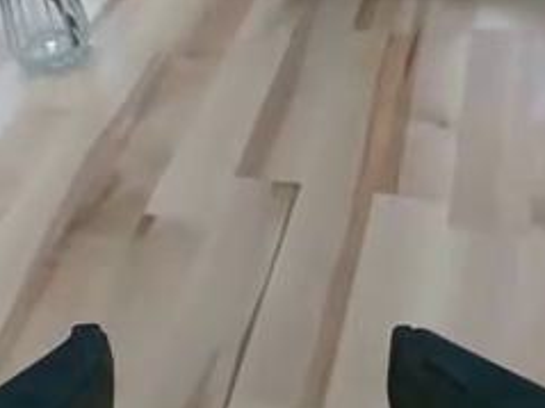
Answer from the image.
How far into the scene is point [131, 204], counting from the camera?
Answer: Roughly 45.5 cm.
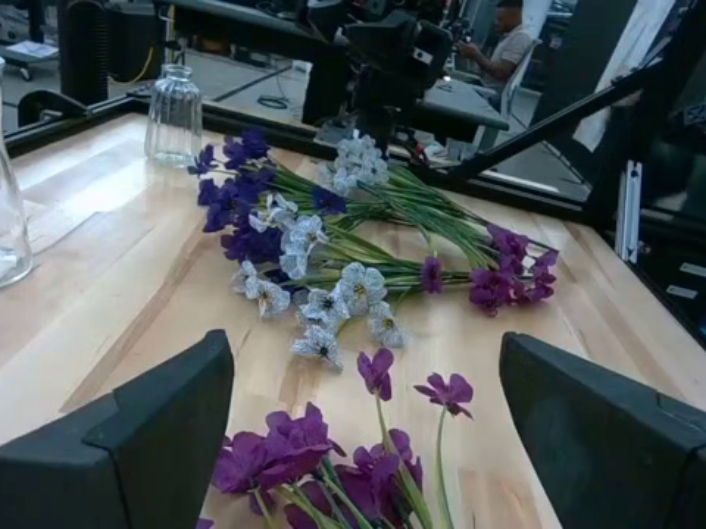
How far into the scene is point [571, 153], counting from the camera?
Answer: Roughly 80.0 cm.
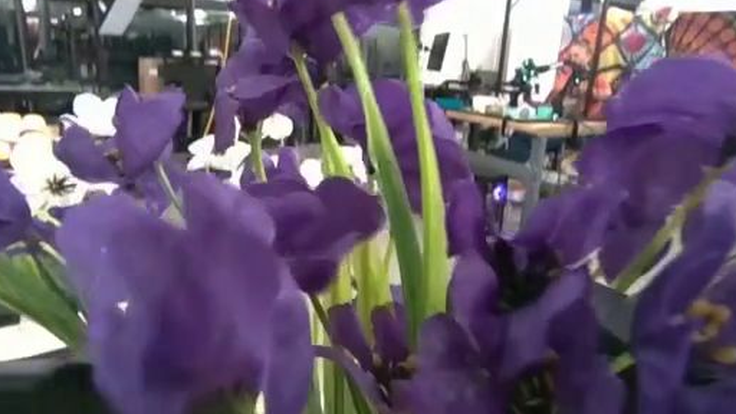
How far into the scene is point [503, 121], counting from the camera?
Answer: Roughly 316.5 cm.
